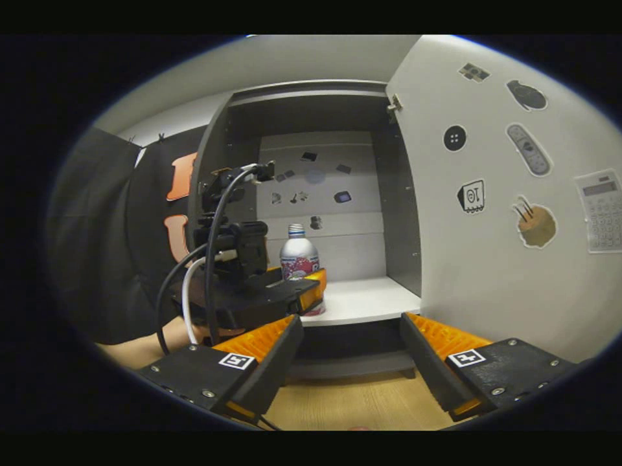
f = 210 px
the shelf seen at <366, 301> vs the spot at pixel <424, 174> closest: The spot at pixel <424, 174>.
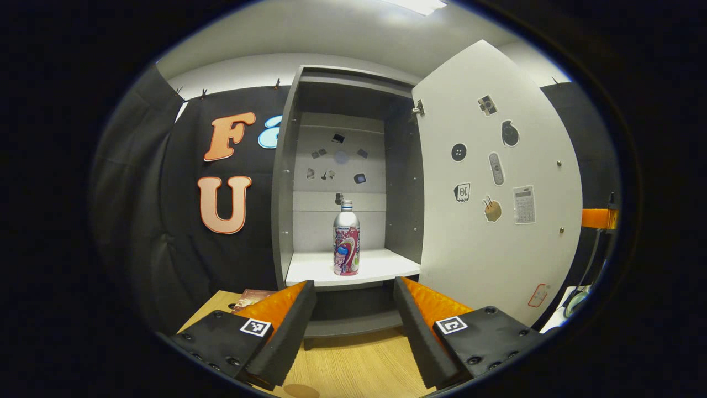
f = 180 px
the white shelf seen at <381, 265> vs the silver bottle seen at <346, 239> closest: The silver bottle.
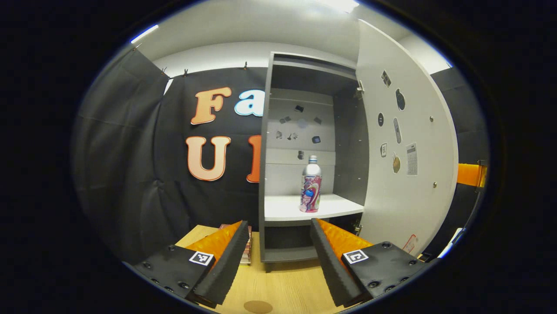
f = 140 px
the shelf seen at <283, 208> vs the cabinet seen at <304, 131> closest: The shelf.
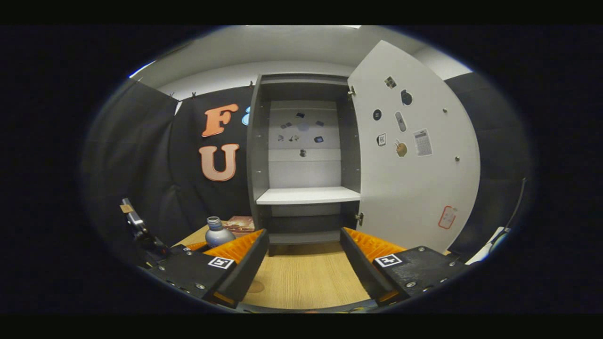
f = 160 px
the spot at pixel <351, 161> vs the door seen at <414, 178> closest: The door seen at <414, 178>.
